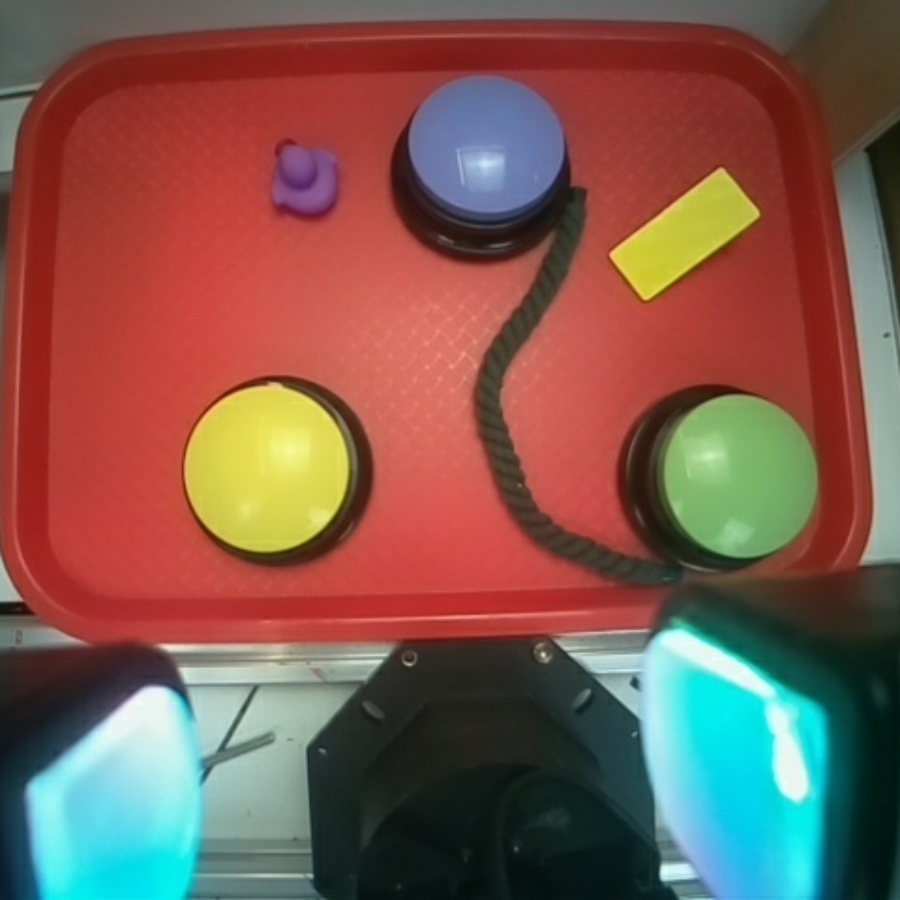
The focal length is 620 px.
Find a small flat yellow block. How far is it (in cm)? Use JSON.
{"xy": [683, 233], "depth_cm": 29.6}
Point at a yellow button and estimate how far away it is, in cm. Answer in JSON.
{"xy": [270, 467], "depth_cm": 25.7}
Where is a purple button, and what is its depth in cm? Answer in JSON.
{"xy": [488, 149], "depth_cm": 28.0}
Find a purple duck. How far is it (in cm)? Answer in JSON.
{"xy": [306, 177], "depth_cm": 29.4}
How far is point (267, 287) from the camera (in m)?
0.302
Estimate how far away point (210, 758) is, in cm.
28.4
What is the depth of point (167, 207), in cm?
30.4
